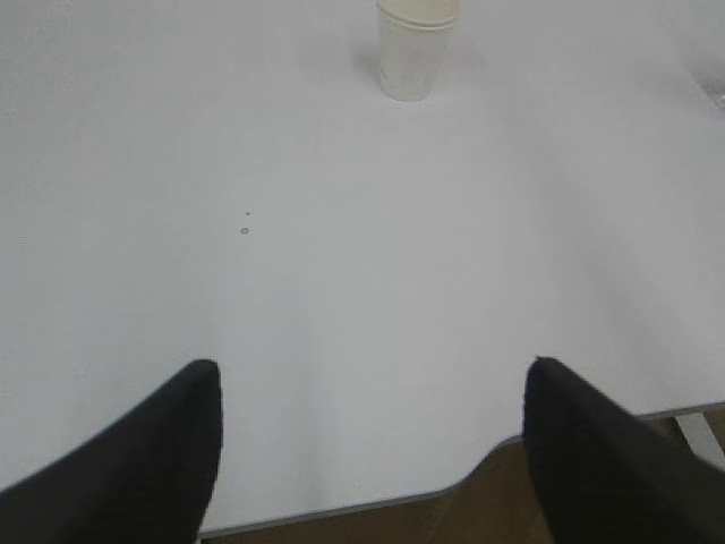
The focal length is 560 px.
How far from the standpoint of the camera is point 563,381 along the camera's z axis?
104 millimetres

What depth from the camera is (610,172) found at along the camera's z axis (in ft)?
1.661

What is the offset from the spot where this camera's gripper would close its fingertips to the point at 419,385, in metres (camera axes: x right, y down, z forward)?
(0.035, 0.056, 0.249)

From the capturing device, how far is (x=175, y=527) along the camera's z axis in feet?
0.313

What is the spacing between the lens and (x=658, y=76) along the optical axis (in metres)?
0.604

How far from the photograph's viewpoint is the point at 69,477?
0.076 meters

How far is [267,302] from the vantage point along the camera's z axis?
0.400 metres

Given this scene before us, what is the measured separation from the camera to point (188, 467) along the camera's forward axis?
0.332ft

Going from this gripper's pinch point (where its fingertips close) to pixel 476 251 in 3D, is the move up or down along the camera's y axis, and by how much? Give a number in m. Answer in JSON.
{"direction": "up", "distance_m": 0.034}

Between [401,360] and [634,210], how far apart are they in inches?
10.01

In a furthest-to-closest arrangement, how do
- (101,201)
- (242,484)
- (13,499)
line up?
(101,201) > (242,484) > (13,499)

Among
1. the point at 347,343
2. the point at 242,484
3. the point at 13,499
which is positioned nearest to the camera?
the point at 13,499

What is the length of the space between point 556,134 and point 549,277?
0.173 m

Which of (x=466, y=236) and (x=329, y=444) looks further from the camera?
(x=466, y=236)

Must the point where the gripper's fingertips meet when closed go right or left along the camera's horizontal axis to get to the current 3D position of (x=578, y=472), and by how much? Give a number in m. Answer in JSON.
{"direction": "right", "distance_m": 0.034}

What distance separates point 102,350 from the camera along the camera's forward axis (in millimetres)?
368

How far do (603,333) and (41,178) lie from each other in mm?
450

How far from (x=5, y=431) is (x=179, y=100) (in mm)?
316

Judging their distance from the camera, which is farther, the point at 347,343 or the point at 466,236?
the point at 466,236

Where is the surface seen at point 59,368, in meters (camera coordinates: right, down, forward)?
(-0.194, 0.074, 0.359)

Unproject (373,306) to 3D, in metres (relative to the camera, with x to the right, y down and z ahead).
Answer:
(0.008, 0.038, 0.403)

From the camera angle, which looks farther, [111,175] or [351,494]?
[111,175]

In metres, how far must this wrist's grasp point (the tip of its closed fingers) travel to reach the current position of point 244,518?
0.238

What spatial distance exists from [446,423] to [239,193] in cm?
24.5

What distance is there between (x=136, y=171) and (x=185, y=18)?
0.755ft

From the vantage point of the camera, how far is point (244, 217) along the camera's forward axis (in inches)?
17.52

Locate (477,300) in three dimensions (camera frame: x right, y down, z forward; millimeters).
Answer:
(85, 35, 413)
